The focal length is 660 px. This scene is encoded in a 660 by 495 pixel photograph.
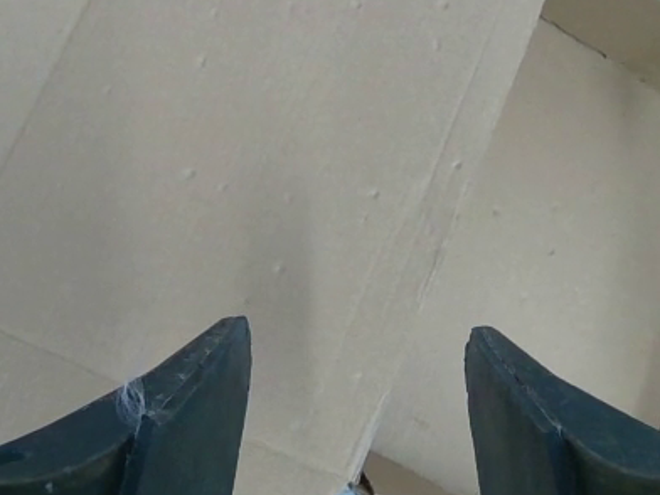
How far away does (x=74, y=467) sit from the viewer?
68 millimetres

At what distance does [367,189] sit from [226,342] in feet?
0.447

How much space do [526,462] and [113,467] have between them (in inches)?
2.19

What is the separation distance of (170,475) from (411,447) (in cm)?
24.9

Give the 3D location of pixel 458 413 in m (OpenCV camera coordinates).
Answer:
(0.065, 0.083, 0.329)

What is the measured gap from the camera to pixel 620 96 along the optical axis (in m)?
0.362

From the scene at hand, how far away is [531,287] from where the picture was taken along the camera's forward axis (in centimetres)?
34.2

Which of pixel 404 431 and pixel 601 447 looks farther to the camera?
pixel 404 431

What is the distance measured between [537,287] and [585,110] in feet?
0.333

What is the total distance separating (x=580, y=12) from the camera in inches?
13.11

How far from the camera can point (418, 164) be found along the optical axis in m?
0.259

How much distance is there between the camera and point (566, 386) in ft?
0.337

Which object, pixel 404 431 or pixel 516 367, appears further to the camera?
pixel 404 431

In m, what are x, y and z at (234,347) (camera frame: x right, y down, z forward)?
(-0.019, 0.020, 0.134)

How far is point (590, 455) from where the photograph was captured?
0.073 metres

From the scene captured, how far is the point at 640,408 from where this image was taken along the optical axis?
1.176ft

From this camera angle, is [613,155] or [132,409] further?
[613,155]

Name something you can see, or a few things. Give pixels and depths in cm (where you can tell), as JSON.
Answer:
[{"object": "tray", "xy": [613, 218], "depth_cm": 35.8}, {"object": "lid", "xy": [243, 100]}]
